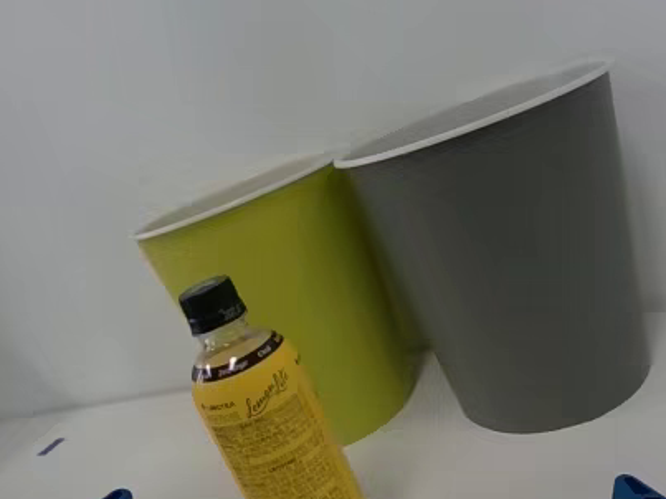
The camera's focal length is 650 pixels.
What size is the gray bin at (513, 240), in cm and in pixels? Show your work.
Real size ≈ 27.9 cm
Opposite edges: (467, 103), (592, 419)
Size in the image = √((592 − 467)² + (419 − 103)²) = 340 px
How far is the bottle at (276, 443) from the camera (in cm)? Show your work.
Real size ≈ 5.8 cm
Opposite edges: (229, 465), (325, 421)
Size in the image = √((325 − 229)² + (465 − 421)²) = 106 px
Distance = focal length × real size ÷ size in the image = 650 × 5.8 ÷ 106 = 35.6 cm
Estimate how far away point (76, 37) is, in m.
0.64
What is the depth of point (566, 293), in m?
0.43
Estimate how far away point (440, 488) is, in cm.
46.0
